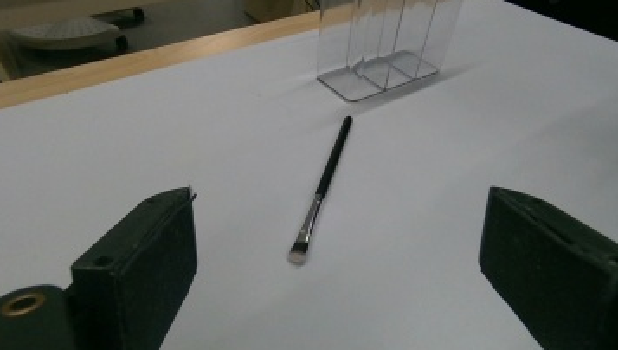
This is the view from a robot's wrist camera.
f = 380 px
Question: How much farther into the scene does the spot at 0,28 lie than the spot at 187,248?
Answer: 101.9 cm.

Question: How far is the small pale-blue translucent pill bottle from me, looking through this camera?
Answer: Not in view.

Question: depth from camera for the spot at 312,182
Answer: 27.4 cm.

